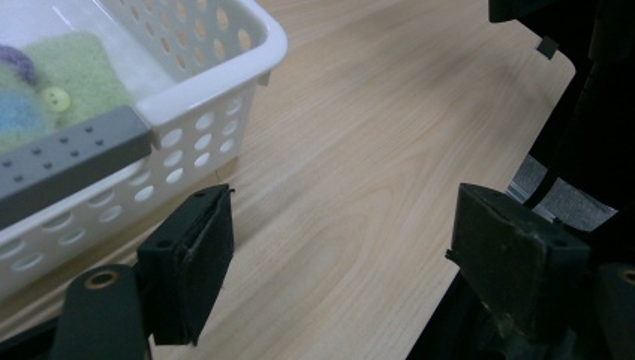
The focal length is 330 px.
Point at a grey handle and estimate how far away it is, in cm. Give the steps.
Position in the image: (68, 153)
Edges: (52, 135), (80, 190)
Apparent size = √((80 - 52)² + (190 - 135)²) = 62 px
Actual size ≈ 1.5 cm
Distance = focal length × actual size / apparent size = 330 × 1.5 / 62 = 8.0 cm
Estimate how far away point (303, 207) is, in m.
0.184
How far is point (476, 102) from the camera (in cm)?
29.1
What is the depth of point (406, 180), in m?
0.218
